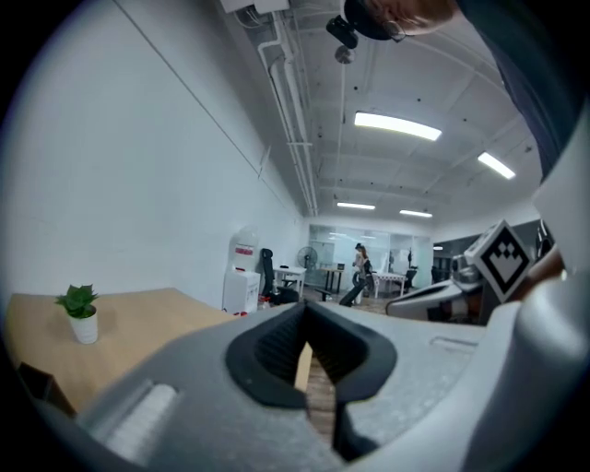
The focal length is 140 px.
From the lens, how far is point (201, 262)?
104.8cm

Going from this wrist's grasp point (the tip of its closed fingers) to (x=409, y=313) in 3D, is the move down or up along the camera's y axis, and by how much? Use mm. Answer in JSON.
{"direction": "down", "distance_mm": 55}

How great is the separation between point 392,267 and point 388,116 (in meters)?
4.424

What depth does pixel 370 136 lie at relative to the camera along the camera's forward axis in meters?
2.447

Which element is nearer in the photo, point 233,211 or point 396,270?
point 233,211

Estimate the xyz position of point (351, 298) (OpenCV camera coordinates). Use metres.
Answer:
(0.608, 0.762, 1.512)

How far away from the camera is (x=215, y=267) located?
1.221m

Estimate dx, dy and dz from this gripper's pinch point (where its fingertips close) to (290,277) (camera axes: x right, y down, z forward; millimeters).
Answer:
(-235, 997, 3124)

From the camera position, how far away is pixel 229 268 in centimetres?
141.2

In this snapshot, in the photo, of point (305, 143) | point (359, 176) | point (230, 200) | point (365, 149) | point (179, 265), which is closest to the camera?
point (179, 265)

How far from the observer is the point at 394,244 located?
4.250 meters

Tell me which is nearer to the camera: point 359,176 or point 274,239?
point 274,239

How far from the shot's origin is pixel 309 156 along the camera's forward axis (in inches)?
86.43

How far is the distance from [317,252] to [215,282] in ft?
12.210

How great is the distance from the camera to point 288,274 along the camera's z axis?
283.5cm

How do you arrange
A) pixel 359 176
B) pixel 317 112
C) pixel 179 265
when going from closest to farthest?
pixel 179 265
pixel 317 112
pixel 359 176

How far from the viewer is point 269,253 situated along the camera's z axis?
7.661 ft

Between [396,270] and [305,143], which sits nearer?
[305,143]

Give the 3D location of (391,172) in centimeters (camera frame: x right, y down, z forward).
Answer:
(262.1, -177.2, 341.5)

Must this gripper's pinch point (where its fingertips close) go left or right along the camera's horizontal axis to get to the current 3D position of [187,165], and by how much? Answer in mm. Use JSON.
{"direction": "left", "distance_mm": 844}

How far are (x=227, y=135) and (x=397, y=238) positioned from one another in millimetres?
5279

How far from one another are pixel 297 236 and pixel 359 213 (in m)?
2.308

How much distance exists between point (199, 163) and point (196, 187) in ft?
0.652

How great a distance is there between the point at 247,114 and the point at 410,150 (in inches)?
134.57

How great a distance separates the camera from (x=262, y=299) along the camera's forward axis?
66.22 inches

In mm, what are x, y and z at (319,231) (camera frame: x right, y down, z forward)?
(660, -79, 4777)

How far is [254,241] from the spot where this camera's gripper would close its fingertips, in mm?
1468
